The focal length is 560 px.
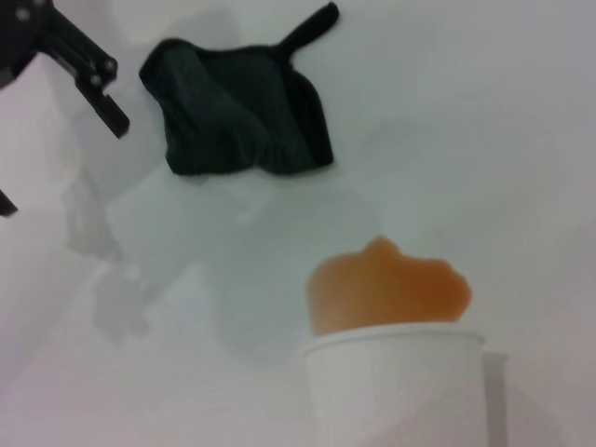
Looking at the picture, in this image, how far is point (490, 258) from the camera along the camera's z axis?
275mm

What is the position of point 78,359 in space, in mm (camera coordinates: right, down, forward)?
(-117, 70, 296)

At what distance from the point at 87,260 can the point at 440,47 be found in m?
0.244

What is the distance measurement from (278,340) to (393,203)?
9.4 cm

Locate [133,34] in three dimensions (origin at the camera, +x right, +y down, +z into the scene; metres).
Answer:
(-0.123, -0.138, 0.411)

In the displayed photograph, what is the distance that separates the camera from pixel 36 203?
1.164 feet

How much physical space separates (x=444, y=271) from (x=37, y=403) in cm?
21.5

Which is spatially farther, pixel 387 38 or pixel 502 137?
pixel 387 38

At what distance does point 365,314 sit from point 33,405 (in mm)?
174

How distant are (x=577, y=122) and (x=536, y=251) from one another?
80 millimetres

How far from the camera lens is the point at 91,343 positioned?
29.9 centimetres

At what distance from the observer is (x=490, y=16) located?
34.8 centimetres

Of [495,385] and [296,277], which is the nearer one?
[495,385]

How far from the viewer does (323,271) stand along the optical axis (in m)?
0.287

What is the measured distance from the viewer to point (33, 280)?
32.7cm

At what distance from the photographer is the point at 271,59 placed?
0.345 meters

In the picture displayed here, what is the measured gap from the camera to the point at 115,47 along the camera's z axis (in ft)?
1.342

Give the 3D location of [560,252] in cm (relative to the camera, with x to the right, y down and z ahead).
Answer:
(12.1, 1.3, 27.0)

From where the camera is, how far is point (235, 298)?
0.962ft

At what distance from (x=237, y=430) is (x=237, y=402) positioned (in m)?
0.012

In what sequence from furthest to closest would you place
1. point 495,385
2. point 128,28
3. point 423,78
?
point 128,28
point 423,78
point 495,385

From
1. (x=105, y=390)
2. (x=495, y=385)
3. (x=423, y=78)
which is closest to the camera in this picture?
(x=495, y=385)

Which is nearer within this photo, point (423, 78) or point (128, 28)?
point (423, 78)
